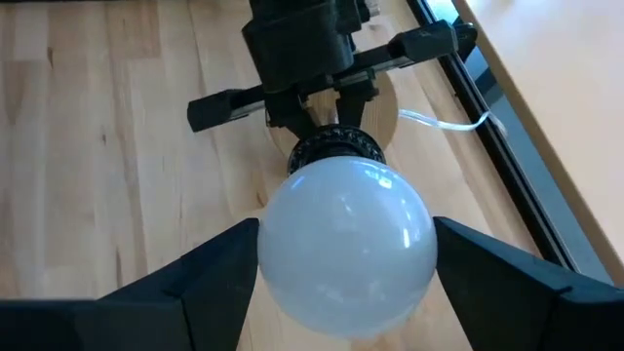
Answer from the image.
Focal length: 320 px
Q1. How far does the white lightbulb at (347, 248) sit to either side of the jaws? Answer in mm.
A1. 2 millimeters to the left

